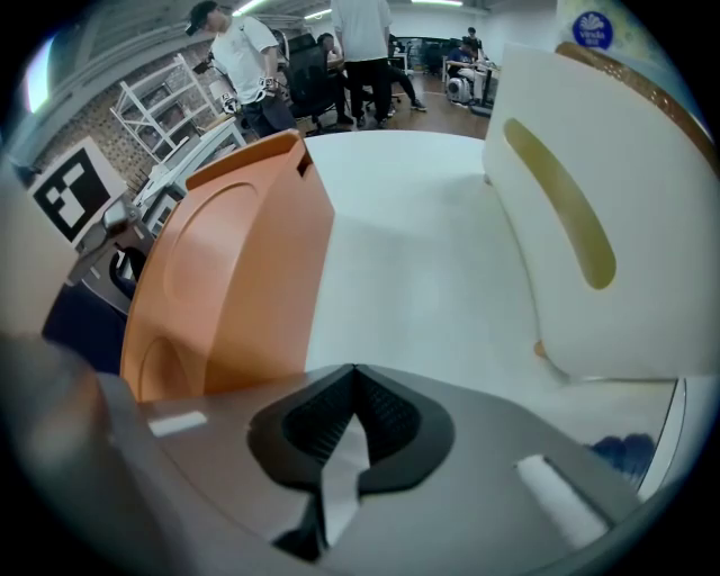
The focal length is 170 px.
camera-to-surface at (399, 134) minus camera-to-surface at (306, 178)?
8.7 centimeters.
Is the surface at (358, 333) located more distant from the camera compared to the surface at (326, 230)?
No.
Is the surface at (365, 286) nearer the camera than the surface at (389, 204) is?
Yes.
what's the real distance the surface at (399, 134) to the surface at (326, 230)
20.1 centimeters.
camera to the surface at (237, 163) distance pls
9.7 centimeters.
